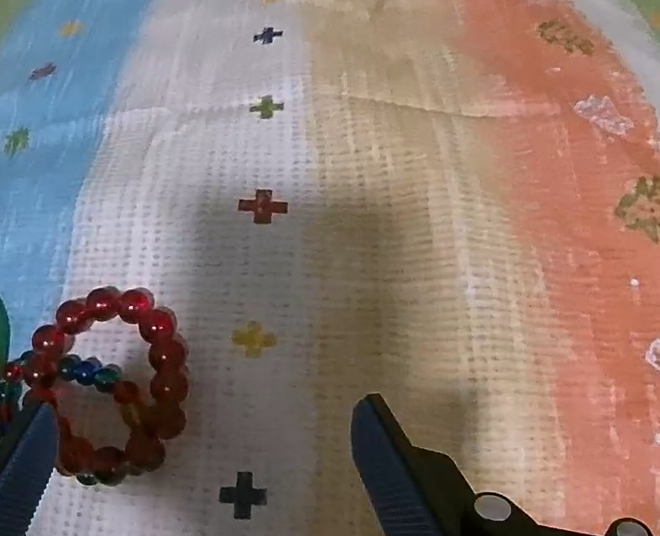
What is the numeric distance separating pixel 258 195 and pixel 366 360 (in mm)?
84

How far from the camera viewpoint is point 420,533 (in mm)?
79

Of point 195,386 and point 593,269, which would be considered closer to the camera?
point 195,386

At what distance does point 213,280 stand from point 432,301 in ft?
0.276

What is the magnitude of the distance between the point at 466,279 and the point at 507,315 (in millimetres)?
22

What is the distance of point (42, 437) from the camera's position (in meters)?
0.093

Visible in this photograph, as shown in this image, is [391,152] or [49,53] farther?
[49,53]

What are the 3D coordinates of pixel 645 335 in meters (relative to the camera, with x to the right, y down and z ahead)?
(0.139, 0.027, 0.192)

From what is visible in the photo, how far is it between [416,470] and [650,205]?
21.0 centimetres

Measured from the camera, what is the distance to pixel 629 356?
18.8 cm

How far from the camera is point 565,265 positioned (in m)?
0.205

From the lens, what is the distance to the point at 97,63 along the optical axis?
26.9 centimetres

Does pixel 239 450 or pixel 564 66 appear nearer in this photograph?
pixel 239 450

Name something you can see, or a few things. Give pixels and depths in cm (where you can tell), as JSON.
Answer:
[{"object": "striped cloth", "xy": [383, 236], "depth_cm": 20.7}, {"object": "red bracelet", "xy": [123, 387]}]

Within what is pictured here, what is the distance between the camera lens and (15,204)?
21.6 centimetres

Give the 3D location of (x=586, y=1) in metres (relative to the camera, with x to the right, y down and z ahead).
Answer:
(0.208, -0.198, 0.322)

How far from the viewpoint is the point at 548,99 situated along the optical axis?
0.830 ft

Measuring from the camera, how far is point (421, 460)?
3.64 inches
